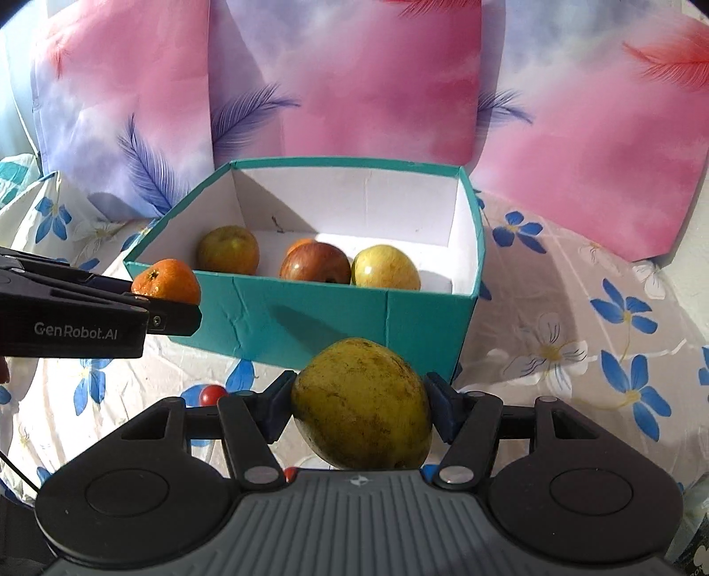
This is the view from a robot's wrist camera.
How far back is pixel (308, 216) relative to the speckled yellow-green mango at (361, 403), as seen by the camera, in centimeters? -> 30.3
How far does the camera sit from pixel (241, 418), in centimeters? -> 7.9
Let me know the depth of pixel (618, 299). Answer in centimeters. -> 32.1
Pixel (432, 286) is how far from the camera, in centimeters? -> 34.6
